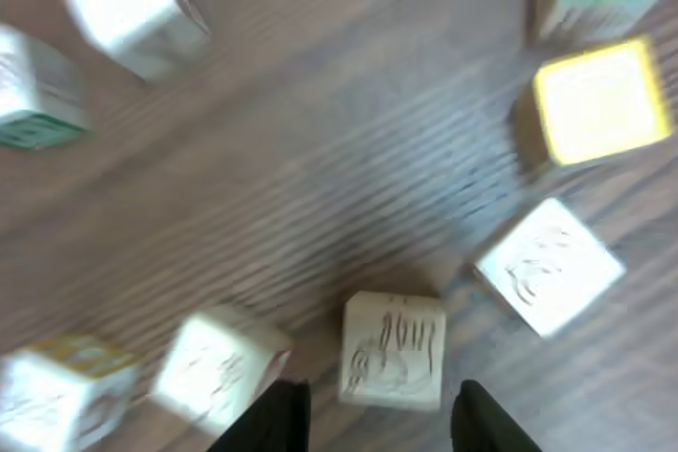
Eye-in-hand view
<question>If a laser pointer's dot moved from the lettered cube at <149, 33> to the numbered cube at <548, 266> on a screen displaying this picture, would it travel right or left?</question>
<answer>right</answer>
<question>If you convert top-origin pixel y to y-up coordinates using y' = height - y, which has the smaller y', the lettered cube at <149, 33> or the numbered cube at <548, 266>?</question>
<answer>the numbered cube</answer>
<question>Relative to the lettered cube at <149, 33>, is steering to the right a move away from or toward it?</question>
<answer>away from</answer>
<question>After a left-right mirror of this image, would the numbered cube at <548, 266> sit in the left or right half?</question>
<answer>left</answer>
